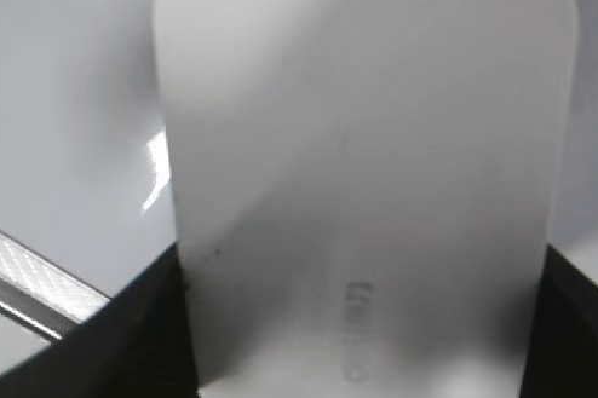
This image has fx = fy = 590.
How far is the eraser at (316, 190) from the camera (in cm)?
10.0
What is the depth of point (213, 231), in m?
0.104
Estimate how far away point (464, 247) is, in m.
0.104
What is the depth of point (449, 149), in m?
0.098
